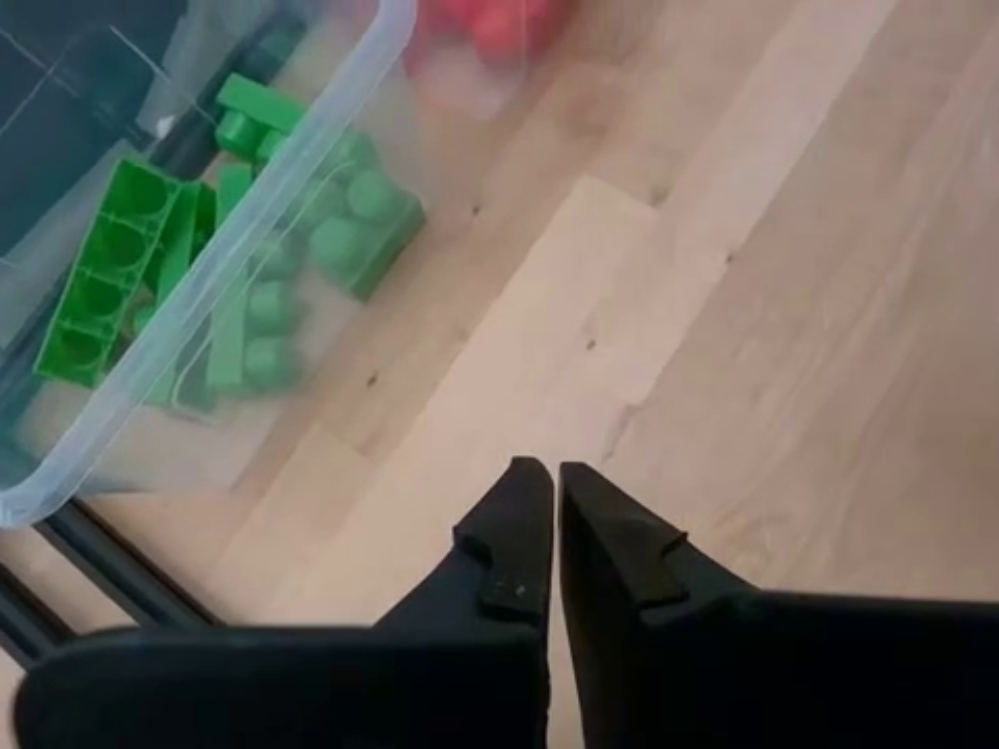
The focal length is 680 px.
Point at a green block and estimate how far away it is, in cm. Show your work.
Pixel: (359, 240)
Edges: (329, 280), (397, 188)
Size in pixels = sqrt((397 - 329)^2 + (280 - 188)^2) = 114 px
Actual size: about 5.8 cm
Distance = focal length * actual size / size in pixels = 680 * 5.8 / 114 = 34.6 cm
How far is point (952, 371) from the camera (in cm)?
31.6
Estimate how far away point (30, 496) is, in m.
0.223
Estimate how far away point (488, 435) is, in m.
0.351
